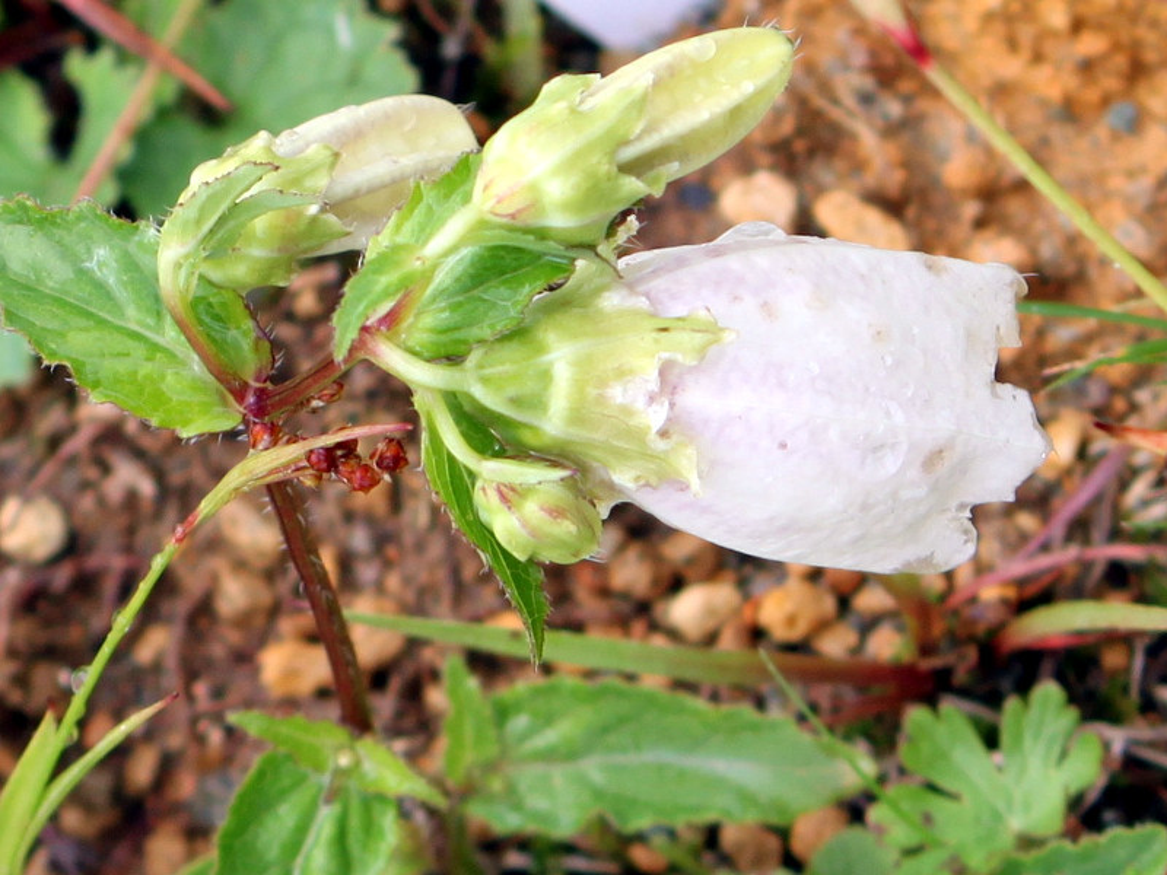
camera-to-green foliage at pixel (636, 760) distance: 27.9cm
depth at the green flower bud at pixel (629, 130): 18.6cm
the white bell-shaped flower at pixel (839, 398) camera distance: 18.3cm
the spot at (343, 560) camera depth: 32.7cm
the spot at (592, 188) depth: 18.4cm
